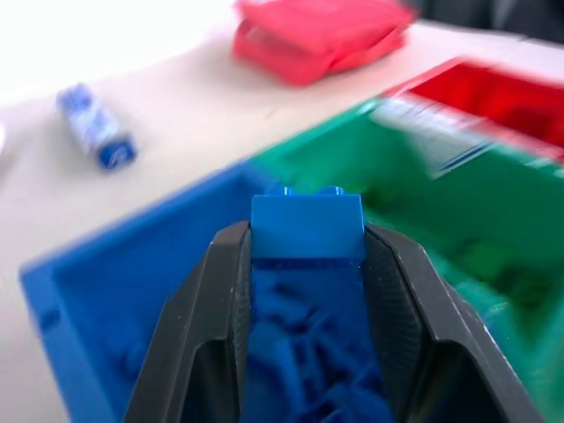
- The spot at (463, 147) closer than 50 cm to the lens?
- yes
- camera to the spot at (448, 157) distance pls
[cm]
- 22 cm
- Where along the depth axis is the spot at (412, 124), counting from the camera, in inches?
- 9 in
